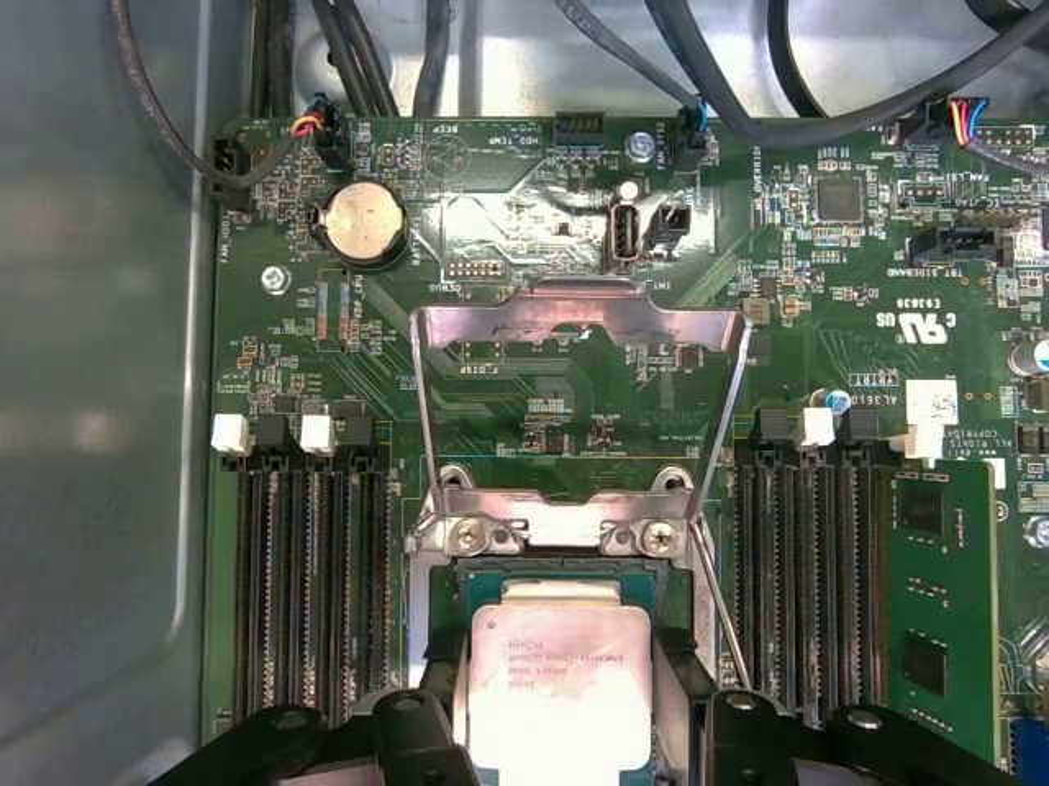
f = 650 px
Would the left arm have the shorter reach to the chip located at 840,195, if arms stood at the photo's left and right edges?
No.
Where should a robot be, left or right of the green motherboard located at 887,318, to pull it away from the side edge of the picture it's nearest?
Left.
